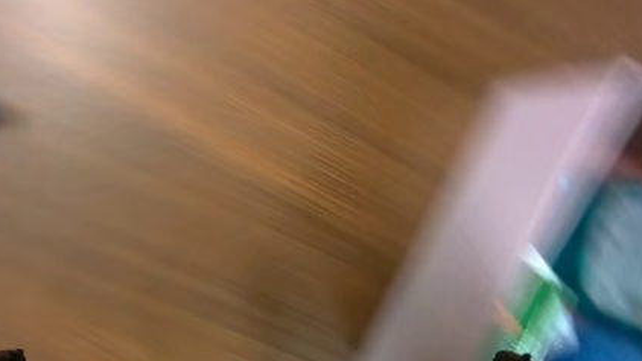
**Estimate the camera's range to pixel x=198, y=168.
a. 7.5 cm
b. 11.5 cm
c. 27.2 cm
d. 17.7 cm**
c. 27.2 cm

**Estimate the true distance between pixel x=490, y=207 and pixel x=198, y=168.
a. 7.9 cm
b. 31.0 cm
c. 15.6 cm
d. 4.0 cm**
c. 15.6 cm

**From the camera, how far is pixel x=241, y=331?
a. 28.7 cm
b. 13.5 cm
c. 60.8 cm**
a. 28.7 cm

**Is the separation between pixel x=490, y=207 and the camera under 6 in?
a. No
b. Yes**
a. No

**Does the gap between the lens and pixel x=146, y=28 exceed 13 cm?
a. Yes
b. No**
a. Yes

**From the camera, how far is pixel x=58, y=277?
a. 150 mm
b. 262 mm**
b. 262 mm

